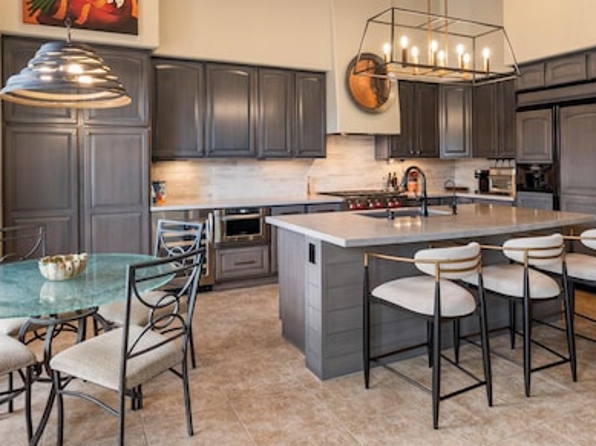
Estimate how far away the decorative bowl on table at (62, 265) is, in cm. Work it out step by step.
Opposite edges: (38, 268), (86, 265)
Actual span ≈ 24.2 cm
Span in the image = √((86 − 38)² + (268 − 265)²) = 48 px
Focal length ≈ 460 px
Distance = focal length × actual span / span in the image = 460 × 24.2 / 48 = 231.9 cm
